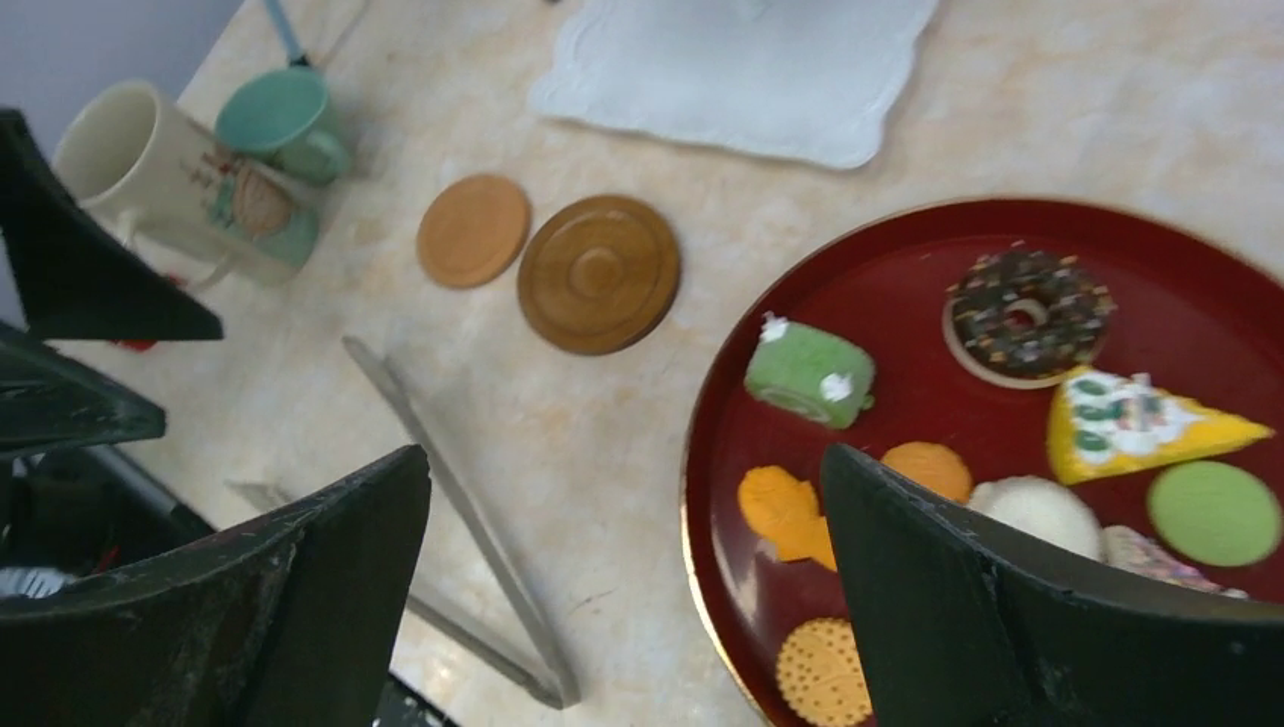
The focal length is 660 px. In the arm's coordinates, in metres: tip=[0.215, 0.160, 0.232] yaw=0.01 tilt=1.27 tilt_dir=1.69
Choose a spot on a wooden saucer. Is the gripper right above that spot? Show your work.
Wooden saucer: pixel (600, 271)
Where the gripper would land: (758, 554)
Error right in the picture ≈ -0.089 m
Error up in the picture ≈ 0.177 m
Picture right, in the arm's axes = (cos(yaw), sin(yaw)) = (cos(0.01), sin(0.01)) = (1.000, 0.010)
Picture up, in the arm's axes = (-sin(yaw), cos(yaw)) = (-0.010, 1.000)
Move = error right × picture right + error up × picture up = -0.089 × (1.000, 0.010) + 0.177 × (-0.010, 1.000) = (-0.091, 0.176) m
New position = tip + move = (0.215, 0.160) + (-0.091, 0.176) = (0.124, 0.336) m
Distance to move = √((-0.091)² + 0.176²) = 0.198 m
Lined up (within 0.02 m)? 0.198 ≥ 0.02, so no
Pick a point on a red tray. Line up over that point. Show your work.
Red tray: pixel (1196, 326)
Where the gripper would land: (758, 554)
Error right in the picture ≈ 0.216 m
Error up in the picture ≈ 0.098 m
Picture right, in the arm's axes = (cos(yaw), sin(yaw)) = (cos(0.01), sin(0.01)) = (1.000, 0.010)
Picture up, in the arm's axes = (-sin(yaw), cos(yaw)) = (-0.010, 1.000)
Move = error right × picture right + error up × picture up = 0.216 × (1.000, 0.010) + 0.098 × (-0.010, 1.000) = (0.215, 0.100) m
New position = tip + move = (0.215, 0.160) + (0.215, 0.100) = (0.430, 0.260) m
Distance to move = √(0.215² + 0.100²) = 0.237 m
Lined up already (within 0.02 m)? 0.237 ≥ 0.02, so no
